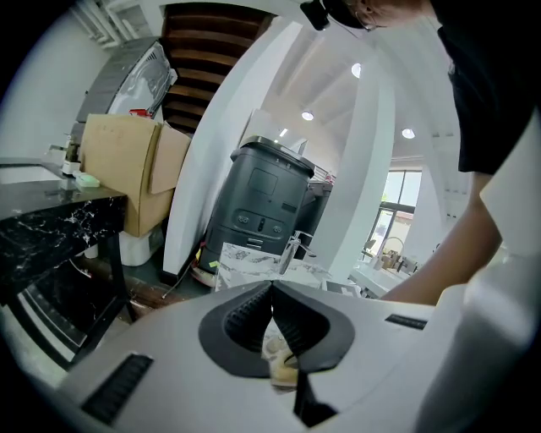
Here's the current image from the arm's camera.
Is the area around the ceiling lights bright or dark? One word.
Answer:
Bright
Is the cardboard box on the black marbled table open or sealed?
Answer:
It looks open, with a flap hanging down on its side.
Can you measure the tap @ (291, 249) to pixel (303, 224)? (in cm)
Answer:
77.6 cm
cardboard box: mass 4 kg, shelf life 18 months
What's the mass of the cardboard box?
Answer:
The cardboard box has a mass of 4 kg.
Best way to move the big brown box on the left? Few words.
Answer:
Support it from below, both sides
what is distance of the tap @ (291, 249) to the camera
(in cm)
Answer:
43.3 cm
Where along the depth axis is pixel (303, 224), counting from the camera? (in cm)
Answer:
116.9 cm
